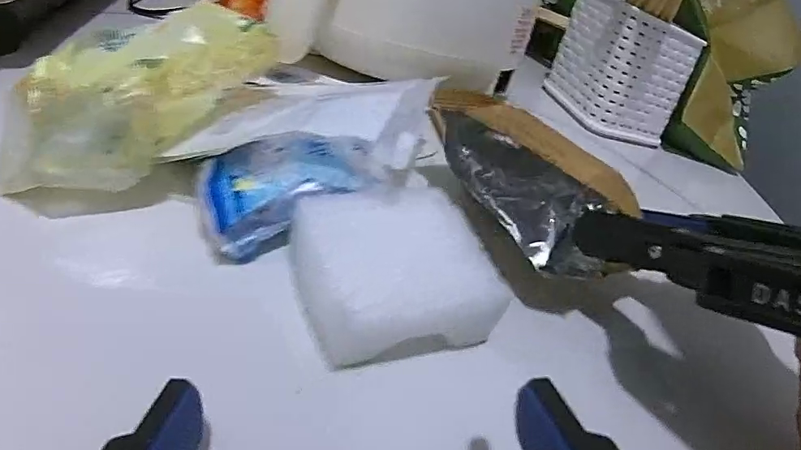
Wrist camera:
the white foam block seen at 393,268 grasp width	6.7 cm
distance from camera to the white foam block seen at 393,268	16.1 cm
